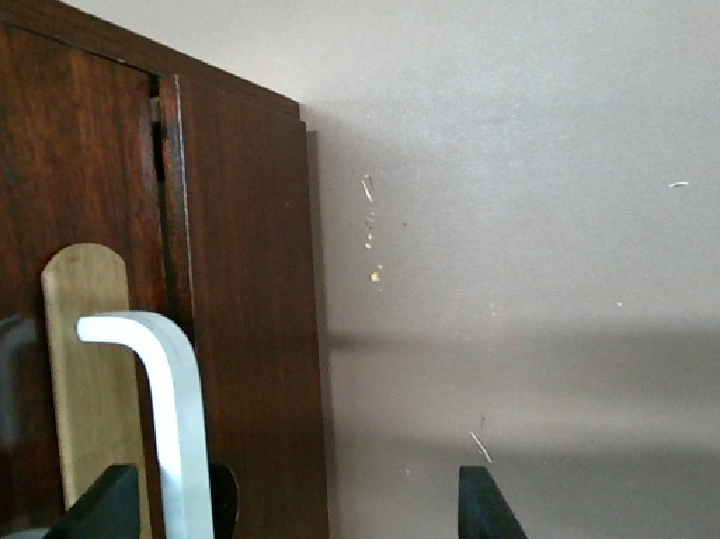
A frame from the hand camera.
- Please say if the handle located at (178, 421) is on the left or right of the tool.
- left
